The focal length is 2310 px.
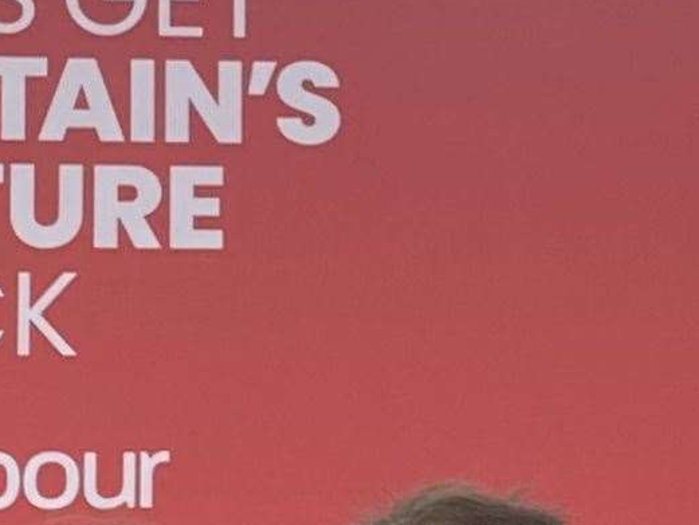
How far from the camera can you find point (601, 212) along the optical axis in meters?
5.17

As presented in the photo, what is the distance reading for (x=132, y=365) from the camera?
5039 mm

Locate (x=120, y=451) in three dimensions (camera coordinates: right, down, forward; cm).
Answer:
(-49, 41, 499)

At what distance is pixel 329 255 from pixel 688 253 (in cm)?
80

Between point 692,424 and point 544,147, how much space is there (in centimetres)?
71

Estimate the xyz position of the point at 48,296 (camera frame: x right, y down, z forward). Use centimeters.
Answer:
(-64, 7, 504)

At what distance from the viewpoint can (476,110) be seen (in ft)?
17.0

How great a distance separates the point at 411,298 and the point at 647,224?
0.56 m

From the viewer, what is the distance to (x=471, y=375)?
16.7 feet

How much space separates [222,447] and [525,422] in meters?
0.66

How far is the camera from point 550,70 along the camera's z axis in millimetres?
5210

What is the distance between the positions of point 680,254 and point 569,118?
394mm

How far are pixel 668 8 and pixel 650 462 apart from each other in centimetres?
103

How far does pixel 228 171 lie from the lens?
5.10 metres

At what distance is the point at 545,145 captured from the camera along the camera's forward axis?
17.0ft

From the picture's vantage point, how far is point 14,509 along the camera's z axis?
4947 mm

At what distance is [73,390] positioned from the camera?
5.01 metres

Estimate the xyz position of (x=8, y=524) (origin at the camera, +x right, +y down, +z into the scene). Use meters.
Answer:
(-0.72, 0.55, 4.93)
